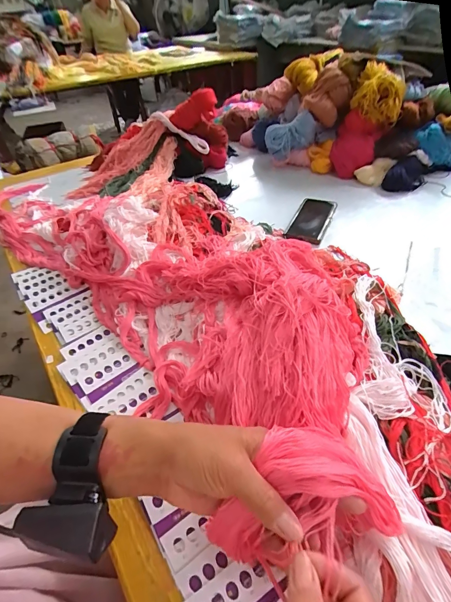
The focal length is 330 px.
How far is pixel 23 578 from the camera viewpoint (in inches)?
12.54

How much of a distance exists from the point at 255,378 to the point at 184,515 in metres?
0.145

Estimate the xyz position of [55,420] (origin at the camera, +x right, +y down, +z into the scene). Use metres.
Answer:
(-0.142, 0.099, 0.278)

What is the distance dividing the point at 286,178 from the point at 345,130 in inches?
7.03

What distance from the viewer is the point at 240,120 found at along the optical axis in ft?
3.545

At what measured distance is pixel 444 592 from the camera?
0.809 feet

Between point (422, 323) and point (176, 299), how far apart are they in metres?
0.350

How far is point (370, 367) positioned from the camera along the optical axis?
37.1 centimetres

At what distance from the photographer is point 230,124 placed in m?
1.064

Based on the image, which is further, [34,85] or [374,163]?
[34,85]

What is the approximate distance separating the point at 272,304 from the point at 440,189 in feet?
2.208

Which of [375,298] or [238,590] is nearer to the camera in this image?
[238,590]

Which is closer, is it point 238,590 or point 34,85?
point 238,590

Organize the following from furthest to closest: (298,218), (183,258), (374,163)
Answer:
1. (374,163)
2. (298,218)
3. (183,258)

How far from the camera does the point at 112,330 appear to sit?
1.623ft

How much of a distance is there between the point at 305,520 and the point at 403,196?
2.524 ft

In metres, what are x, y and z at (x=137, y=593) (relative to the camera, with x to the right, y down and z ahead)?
(-0.074, 0.246, 0.279)

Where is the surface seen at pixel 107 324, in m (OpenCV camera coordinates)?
(-0.179, 0.036, 0.503)

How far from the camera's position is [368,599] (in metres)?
0.202

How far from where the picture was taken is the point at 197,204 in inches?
26.51

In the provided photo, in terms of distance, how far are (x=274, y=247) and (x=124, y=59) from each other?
7.757ft

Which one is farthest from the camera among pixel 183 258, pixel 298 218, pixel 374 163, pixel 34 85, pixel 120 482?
pixel 34 85

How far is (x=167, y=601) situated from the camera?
0.272 metres
